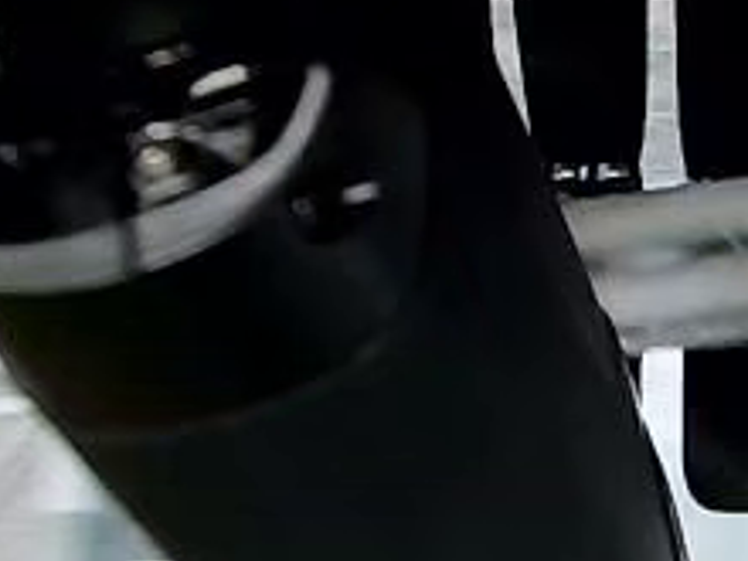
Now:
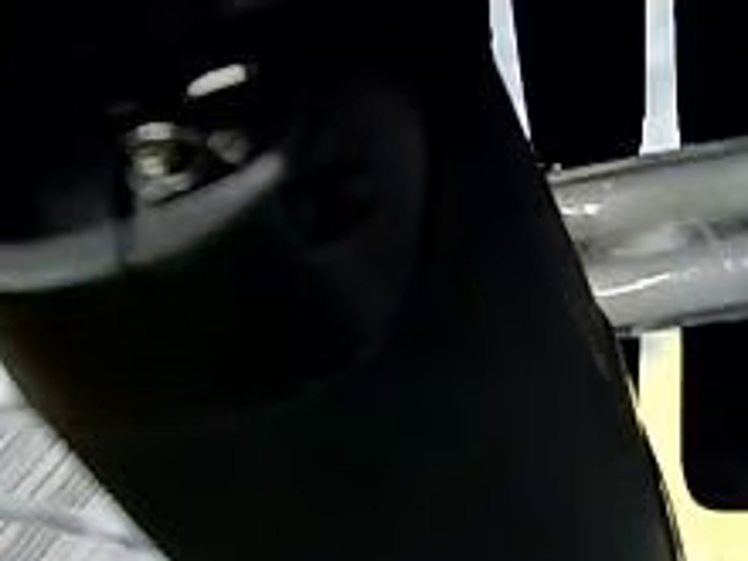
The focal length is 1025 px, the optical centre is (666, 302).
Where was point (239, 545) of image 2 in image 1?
on the gripper
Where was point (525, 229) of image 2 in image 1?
on the gripper
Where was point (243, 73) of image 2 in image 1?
on the gripper
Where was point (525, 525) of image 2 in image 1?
on the gripper
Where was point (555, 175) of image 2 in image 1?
moved
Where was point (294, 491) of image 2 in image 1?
on the gripper
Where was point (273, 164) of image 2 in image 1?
on the gripper
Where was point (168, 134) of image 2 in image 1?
on the gripper
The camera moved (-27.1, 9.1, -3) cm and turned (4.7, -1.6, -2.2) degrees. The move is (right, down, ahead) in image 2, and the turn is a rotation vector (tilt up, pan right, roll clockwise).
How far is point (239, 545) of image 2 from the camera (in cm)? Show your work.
In image 1: it moves with the camera, so can't triangulate
Depth by eye ≈ 6.8 cm
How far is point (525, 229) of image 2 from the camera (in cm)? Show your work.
In image 1: it moves with the camera, so can't triangulate
Depth by eye ≈ 6.7 cm
